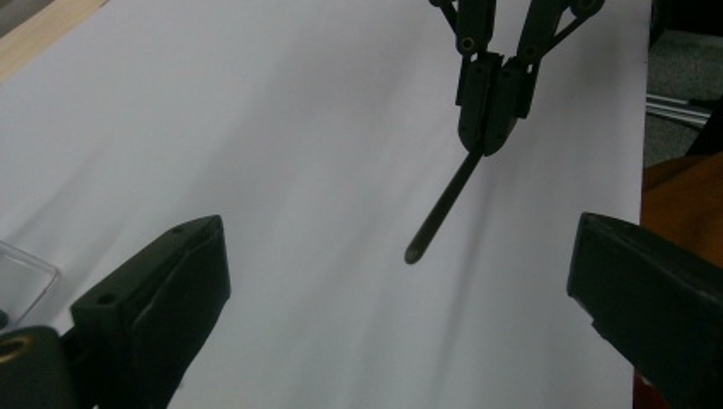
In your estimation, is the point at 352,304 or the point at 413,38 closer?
the point at 352,304

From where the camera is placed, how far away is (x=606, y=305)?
8.1cm

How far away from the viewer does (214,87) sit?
300 mm

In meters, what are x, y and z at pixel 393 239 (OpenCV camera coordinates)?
(0.019, 0.021, 0.224)

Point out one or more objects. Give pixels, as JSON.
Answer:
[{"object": "pen", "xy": [442, 207]}]

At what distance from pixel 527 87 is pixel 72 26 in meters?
0.465

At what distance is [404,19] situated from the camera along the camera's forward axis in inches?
13.21

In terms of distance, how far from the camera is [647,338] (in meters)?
0.072

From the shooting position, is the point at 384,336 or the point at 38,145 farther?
the point at 38,145

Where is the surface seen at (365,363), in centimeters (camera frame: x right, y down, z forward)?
(0.2, 8.1, 18.8)

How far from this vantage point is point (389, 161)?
25.4 centimetres

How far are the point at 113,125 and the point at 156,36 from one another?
11.0 centimetres

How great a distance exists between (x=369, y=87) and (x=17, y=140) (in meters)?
0.271

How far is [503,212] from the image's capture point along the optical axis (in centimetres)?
23.0

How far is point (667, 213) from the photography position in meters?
0.268

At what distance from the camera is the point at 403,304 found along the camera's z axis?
203 mm

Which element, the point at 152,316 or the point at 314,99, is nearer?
the point at 152,316

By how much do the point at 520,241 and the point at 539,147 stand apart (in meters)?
0.076
